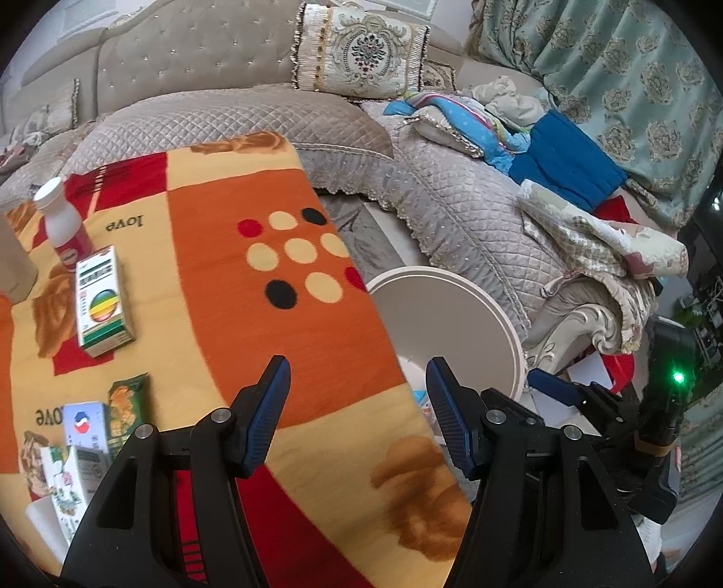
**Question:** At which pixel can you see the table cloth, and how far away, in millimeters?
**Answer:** (253, 190), 331 mm

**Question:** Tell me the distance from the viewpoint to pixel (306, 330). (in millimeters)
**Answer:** Pixel (306, 330) sits about 232 mm away.

